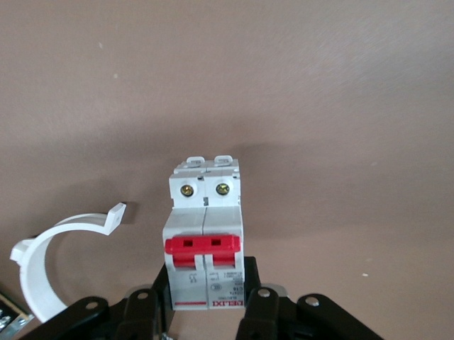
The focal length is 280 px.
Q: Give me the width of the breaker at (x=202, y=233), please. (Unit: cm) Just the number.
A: 3.7
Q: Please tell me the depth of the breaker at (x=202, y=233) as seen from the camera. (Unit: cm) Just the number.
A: 12.8
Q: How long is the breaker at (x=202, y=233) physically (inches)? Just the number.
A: 3.5
